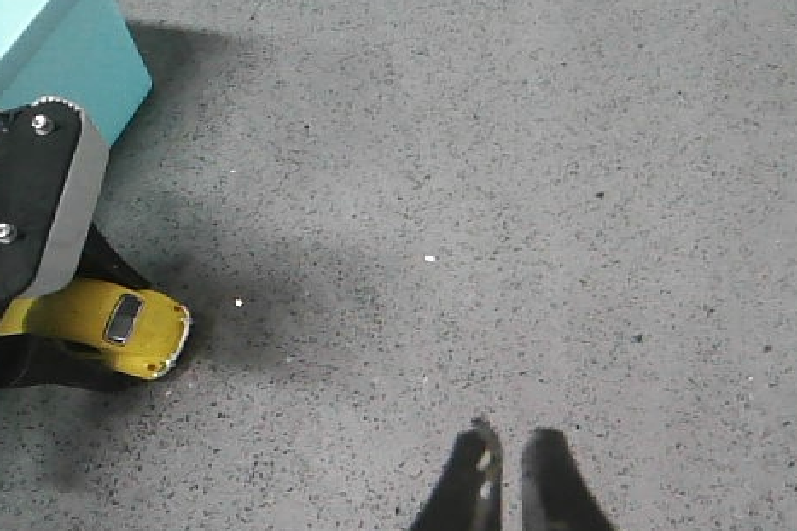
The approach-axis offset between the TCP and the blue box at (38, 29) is 35.6 centimetres.
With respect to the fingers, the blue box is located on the left.
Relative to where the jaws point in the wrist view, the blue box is 3.1 centimetres up.
